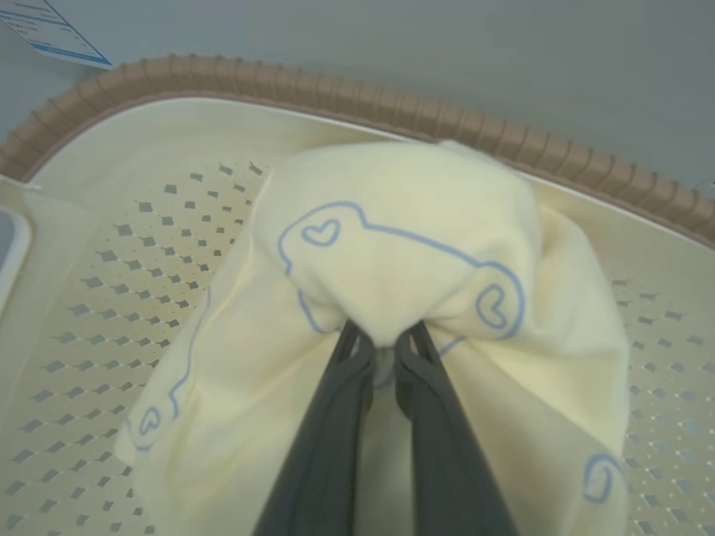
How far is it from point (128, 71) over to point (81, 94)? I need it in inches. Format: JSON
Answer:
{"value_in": 0.8}
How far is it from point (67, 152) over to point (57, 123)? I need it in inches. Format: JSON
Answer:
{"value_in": 0.5}
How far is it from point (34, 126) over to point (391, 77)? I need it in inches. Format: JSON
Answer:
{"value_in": 5.6}
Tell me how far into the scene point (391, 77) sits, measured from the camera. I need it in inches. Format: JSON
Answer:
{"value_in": 6.8}
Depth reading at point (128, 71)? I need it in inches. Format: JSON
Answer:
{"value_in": 4.7}
